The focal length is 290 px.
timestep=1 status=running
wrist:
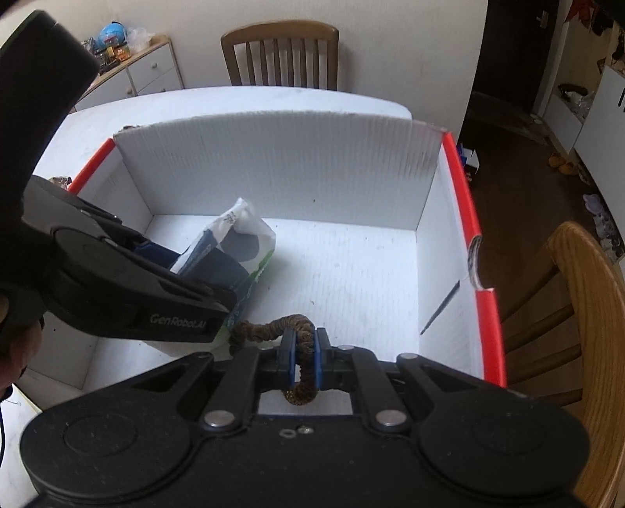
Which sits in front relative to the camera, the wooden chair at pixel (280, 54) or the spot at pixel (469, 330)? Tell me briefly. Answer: That would be the spot at pixel (469, 330).
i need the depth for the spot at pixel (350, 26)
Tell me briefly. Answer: Looks like 31.2 inches.
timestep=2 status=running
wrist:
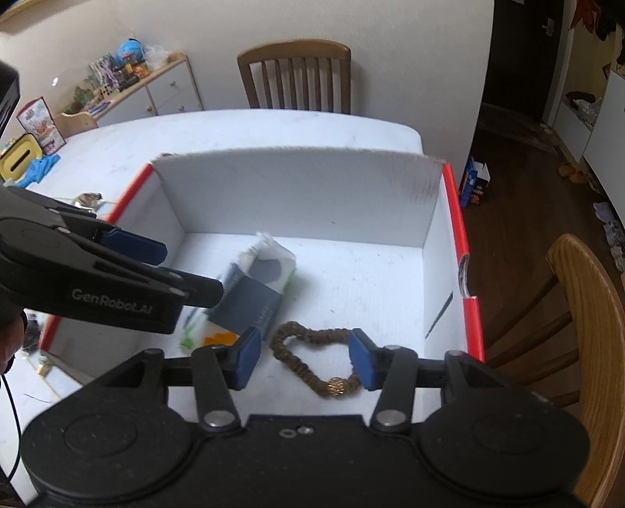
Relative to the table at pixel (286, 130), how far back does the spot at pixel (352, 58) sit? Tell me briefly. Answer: It's 18.2 inches deeper.
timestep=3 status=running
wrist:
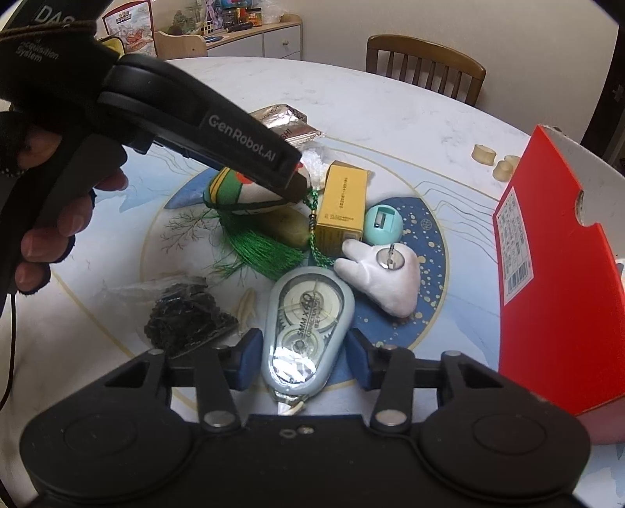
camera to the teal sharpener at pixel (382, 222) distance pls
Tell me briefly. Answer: Around 8.1 inches.
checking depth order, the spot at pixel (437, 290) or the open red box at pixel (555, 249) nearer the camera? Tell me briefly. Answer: The open red box at pixel (555, 249).
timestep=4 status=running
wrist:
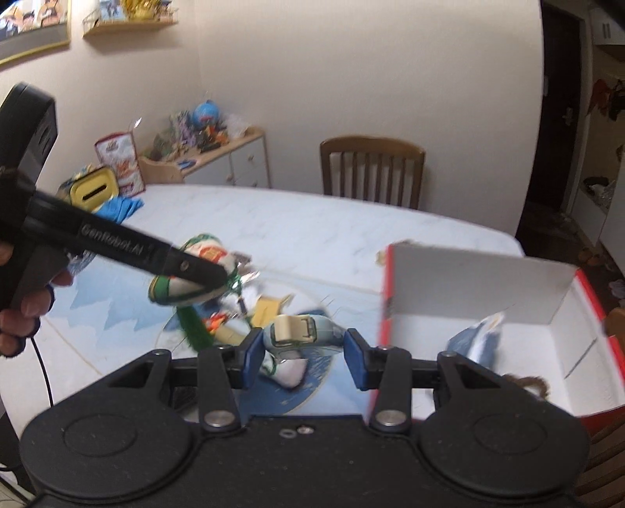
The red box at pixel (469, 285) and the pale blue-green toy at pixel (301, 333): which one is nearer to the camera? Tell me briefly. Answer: The pale blue-green toy is nearer.
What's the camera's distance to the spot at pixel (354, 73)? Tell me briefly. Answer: About 40.6 inches from the camera.
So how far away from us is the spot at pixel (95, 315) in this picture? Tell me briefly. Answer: I'd estimate 16.2 inches.
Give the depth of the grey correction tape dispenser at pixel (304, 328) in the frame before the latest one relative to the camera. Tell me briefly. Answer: It's about 5.8 inches away.
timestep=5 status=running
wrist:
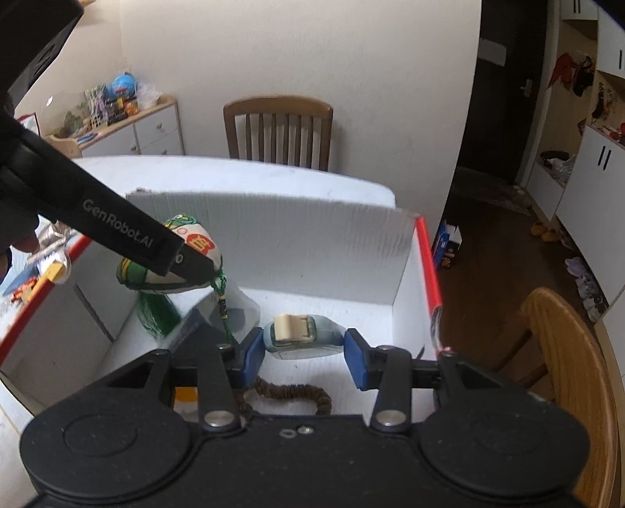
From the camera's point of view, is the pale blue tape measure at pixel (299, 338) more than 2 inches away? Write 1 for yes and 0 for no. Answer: 1
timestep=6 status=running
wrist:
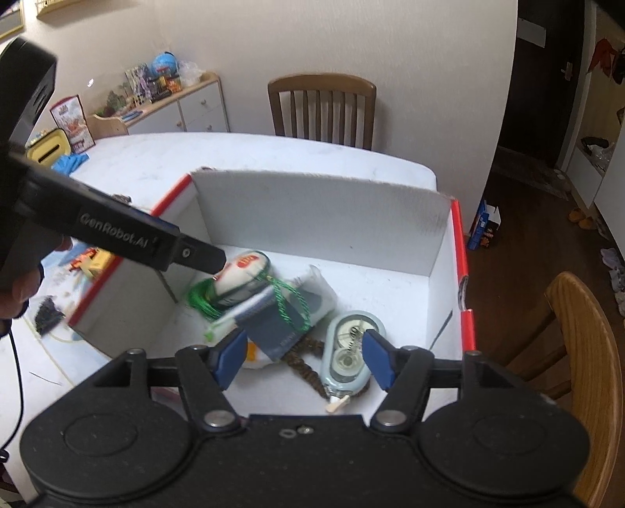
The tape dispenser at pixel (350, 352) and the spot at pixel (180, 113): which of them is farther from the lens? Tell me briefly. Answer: The spot at pixel (180, 113) is farther.
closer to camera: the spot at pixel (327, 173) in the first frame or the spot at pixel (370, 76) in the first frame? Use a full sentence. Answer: I'd say the spot at pixel (327, 173) in the first frame.
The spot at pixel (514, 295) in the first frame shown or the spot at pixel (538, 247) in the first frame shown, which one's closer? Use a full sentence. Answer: The closer one is the spot at pixel (514, 295) in the first frame shown.
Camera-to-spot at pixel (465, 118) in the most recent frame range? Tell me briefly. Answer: Looks like 36.7 inches.
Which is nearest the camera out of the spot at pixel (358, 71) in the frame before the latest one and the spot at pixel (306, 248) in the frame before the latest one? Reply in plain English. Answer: Going with the spot at pixel (306, 248) in the frame before the latest one.
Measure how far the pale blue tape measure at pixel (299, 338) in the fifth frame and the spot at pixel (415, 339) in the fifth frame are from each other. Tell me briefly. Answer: Roughly 3.9 inches in a straight line.
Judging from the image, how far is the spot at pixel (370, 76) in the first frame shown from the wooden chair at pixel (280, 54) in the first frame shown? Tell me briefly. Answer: Roughly 14.4 inches.
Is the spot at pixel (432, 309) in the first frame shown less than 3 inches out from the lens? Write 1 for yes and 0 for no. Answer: 0
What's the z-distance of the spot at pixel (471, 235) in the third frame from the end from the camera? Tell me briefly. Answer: It's 20.9 inches away.
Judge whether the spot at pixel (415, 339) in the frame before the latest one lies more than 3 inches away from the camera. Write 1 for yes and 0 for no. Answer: 1
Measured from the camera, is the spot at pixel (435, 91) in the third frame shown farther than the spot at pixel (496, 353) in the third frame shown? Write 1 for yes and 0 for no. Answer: 1
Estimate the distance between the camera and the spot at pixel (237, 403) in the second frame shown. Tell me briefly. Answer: Depth: 8.5 inches.
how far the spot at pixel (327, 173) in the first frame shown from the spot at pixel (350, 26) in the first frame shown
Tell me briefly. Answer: I'd say 39.4 inches.
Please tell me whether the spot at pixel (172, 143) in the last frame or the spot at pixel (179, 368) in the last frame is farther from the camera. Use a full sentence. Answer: The spot at pixel (172, 143) in the last frame lies farther out.
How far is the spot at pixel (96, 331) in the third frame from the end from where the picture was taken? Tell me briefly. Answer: Depth: 15.1 inches.
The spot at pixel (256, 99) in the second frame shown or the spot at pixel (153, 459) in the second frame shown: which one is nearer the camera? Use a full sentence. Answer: It looks like the spot at pixel (153, 459) in the second frame shown is nearer.
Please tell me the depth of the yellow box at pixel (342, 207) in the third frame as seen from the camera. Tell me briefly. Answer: 7.7 inches or so.
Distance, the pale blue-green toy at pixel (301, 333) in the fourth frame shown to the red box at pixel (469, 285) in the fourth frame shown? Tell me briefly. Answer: Roughly 11.5 inches in a straight line.
